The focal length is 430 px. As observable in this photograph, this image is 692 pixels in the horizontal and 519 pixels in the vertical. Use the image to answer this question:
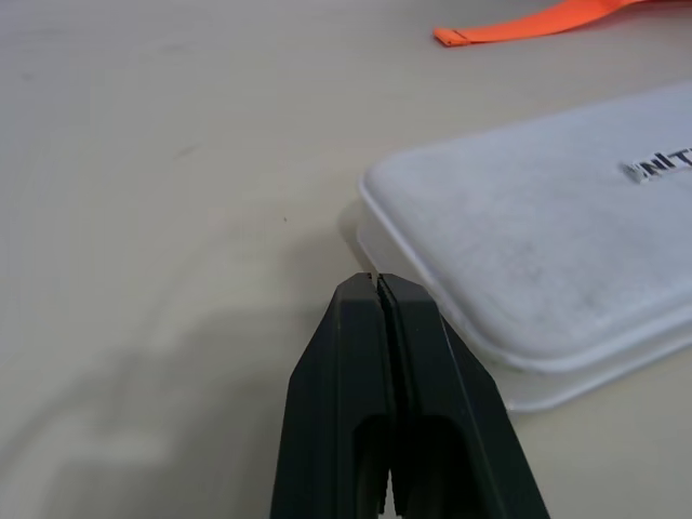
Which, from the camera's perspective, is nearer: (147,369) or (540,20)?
(147,369)

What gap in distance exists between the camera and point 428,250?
105 millimetres

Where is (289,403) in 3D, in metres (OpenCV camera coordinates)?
(-0.008, 0.021, 0.063)

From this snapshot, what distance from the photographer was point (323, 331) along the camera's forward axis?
0.236 ft

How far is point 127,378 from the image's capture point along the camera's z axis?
0.115 m

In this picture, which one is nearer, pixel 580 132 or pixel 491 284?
pixel 491 284

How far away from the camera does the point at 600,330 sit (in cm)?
8.8

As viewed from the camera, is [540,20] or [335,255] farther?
[540,20]

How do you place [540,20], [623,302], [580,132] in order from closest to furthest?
[623,302] → [580,132] → [540,20]

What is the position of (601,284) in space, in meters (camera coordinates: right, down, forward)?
(0.058, 0.005, 0.096)

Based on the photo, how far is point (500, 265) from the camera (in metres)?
0.100

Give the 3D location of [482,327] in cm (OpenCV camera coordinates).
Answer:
(2.9, 1.4, 9.1)

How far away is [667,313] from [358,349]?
0.247ft

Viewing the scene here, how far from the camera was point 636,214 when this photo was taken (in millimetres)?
113

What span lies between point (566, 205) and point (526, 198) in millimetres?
10

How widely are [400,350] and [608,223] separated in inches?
3.07

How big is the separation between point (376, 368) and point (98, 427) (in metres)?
0.084

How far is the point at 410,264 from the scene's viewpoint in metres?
0.108

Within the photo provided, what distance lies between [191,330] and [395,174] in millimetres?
75

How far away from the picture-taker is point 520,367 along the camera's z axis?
86mm

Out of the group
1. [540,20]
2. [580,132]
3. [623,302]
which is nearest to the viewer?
[623,302]

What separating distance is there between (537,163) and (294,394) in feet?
0.342

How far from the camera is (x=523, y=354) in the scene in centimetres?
8.6
